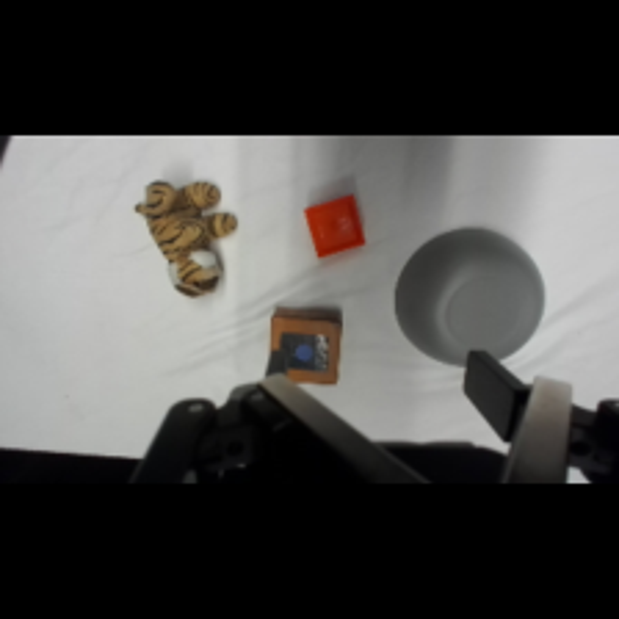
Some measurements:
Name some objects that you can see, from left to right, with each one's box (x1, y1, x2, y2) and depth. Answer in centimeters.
1. tiger plush toy: [135, 182, 238, 296]; 37.4 cm
2. brown box: [271, 310, 343, 384]; 41.9 cm
3. red square container: [304, 196, 365, 257]; 37.0 cm
4. gray bowl: [395, 229, 544, 365]; 36.6 cm

